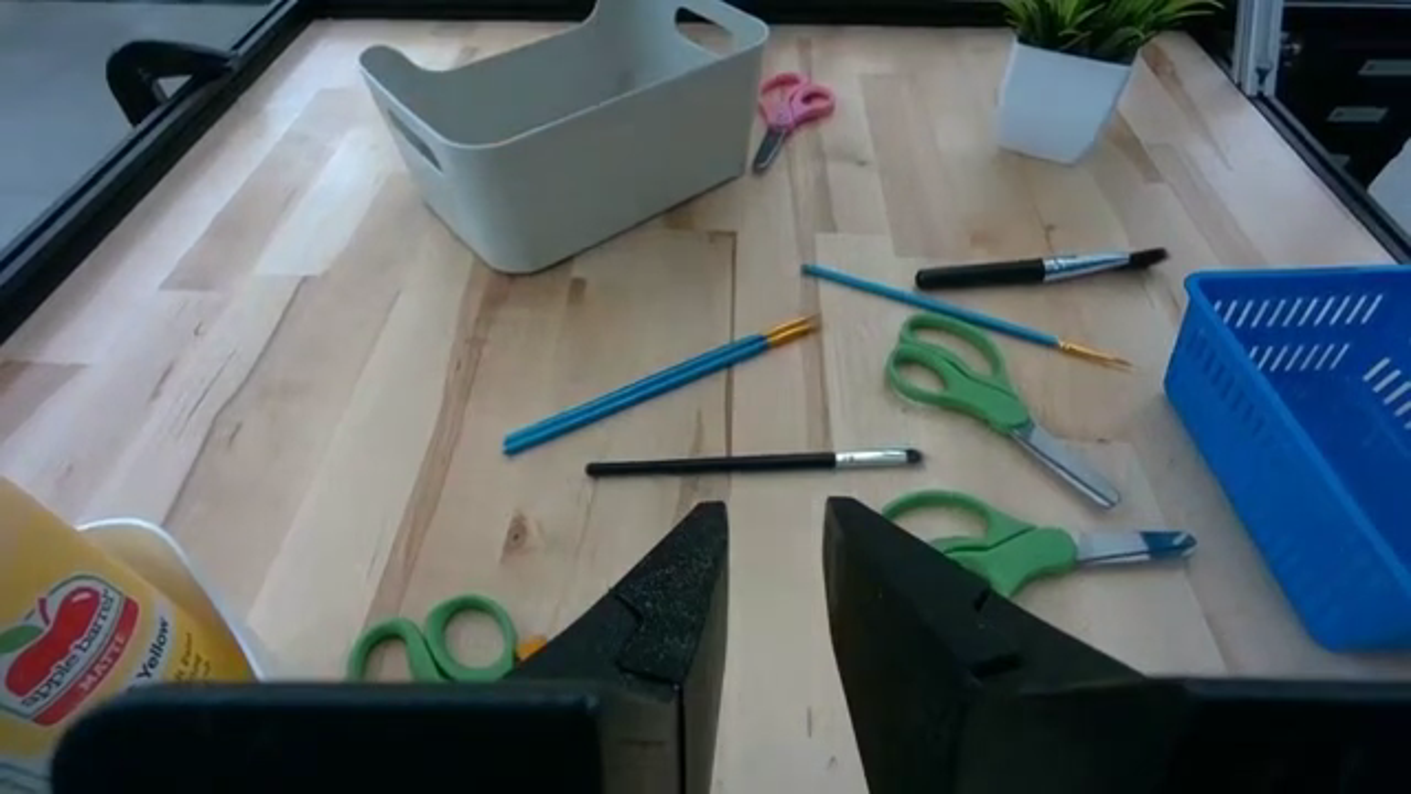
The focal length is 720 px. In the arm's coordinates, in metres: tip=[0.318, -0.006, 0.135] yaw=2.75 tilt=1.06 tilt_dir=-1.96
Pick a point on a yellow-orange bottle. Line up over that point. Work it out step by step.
Yellow-orange bottle: at (100, 638)
Where the gripper would land: (746, 779)
Error right in the picture ≈ -0.146 m
Error up in the picture ≈ 0.005 m
Picture right, in the arm's axes = (cos(yaw), sin(yaw)) = (cos(2.75), sin(2.75)) = (-0.924, 0.382)
Picture up, in the arm's axes = (-sin(yaw), cos(yaw)) = (-0.382, -0.924)
Move = error right × picture right + error up × picture up = -0.146 × (-0.924, 0.382) + 0.005 × (-0.382, -0.924) = (0.133, -0.060) m
Target = tip + move = (0.318, -0.006) + (0.133, -0.060) = (0.451, -0.066) m
Distance to move = √(0.133² + (-0.060)²) = 0.146 m
Already lined up (within 0.02 m)? 0.146 ≥ 0.02, so no
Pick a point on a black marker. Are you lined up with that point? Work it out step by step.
Black marker: at (1026, 272)
Where the gripper would land: (746, 779)
Error right in the picture ≈ 0.154 m
Error up in the picture ≈ 0.241 m
Picture right, in the arm's axes = (cos(yaw), sin(yaw)) = (cos(2.75), sin(2.75)) = (-0.924, 0.382)
Picture up, in the arm's axes = (-sin(yaw), cos(yaw)) = (-0.382, -0.924)
Move = error right × picture right + error up × picture up = 0.154 × (-0.924, 0.382) + 0.241 × (-0.382, -0.924) = (-0.234, -0.164) m
Target = tip + move = (0.318, -0.006) + (-0.234, -0.164) = (0.084, -0.170) m
Distance to move = √((-0.234)² + (-0.164)²) = 0.286 m
Lined up (within 0.02 m)? 0.286 ≥ 0.02, so no
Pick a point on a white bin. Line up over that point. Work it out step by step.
White bin: at (565, 135)
Where the gripper would land: (746, 779)
Error right in the picture ≈ -0.080 m
Error up in the picture ≈ 0.258 m
Picture right, in the arm's axes = (cos(yaw), sin(yaw)) = (cos(2.75), sin(2.75)) = (-0.924, 0.382)
Picture up, in the arm's axes = (-sin(yaw), cos(yaw)) = (-0.382, -0.924)
Move = error right × picture right + error up × picture up = -0.080 × (-0.924, 0.382) + 0.258 × (-0.382, -0.924) = (-0.025, -0.269) m
Target = tip + move = (0.318, -0.006) + (-0.025, -0.269) = (0.293, -0.275) m
Distance to move = √((-0.025)² + (-0.269)²) = 0.270 m
Already lined up (within 0.02 m)? 0.270 ≥ 0.02, so no
